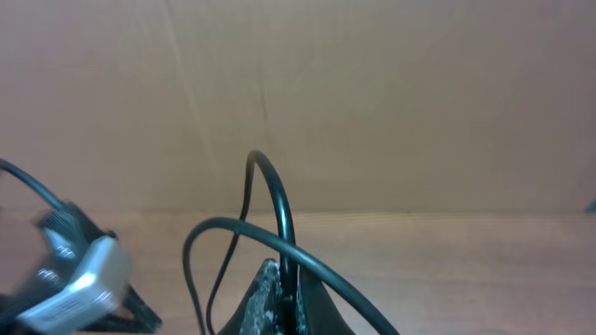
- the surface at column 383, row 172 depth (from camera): 25 inches
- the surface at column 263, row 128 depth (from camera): 24 inches
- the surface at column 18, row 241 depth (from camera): 32 inches
